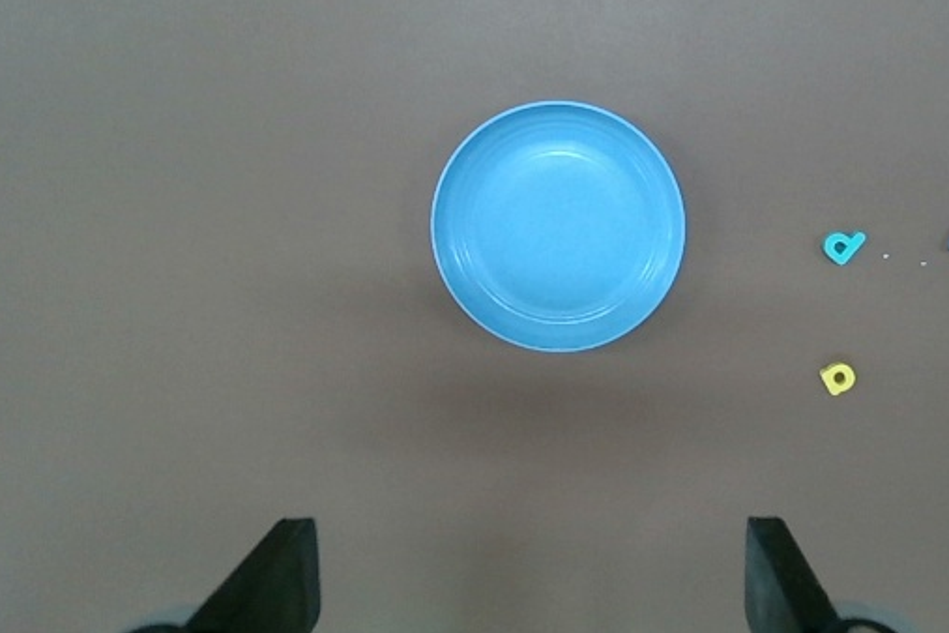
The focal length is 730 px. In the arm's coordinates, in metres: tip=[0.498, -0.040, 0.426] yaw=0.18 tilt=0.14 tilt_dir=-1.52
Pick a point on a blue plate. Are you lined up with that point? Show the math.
Blue plate: pixel (560, 227)
Going straight down, the gripper lands at: (576, 218)
Gap right in the image ≈ -0.012 m
Gap up in the image ≈ -0.007 m
Image right, in the arm's axes = (cos(yaw), sin(yaw)) = (cos(0.18), sin(0.18)) = (0.984, 0.179)
Image up, in the arm's axes = (-sin(yaw), cos(yaw)) = (-0.179, 0.984)
Move = gap right × image right + gap up × image up = -0.012 × (0.984, 0.179) + (-0.007) × (-0.179, 0.984) = (-0.011, -0.009) m
Goal = tip + move = (0.498, -0.040) + (-0.011, -0.009) = (0.487, -0.049) m
Distance to move = √((-0.011)² + (-0.009)²) = 0.014 m
Lined up (within 0.02 m)? 0.014 < 0.02, so yes
